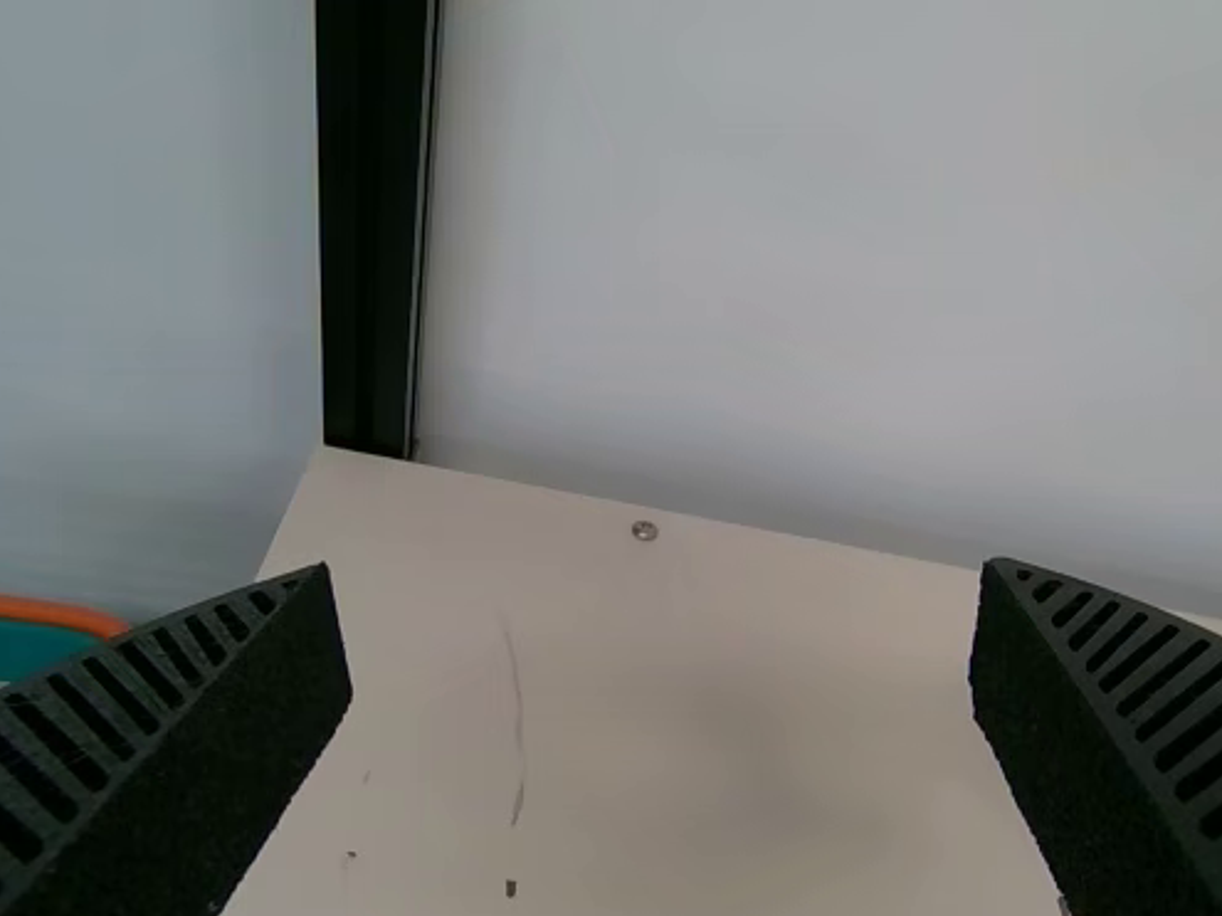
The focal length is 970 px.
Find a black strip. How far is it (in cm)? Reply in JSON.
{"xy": [378, 50], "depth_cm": 36.8}
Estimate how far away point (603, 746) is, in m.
0.408
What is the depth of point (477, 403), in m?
0.521
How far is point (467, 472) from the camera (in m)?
0.548
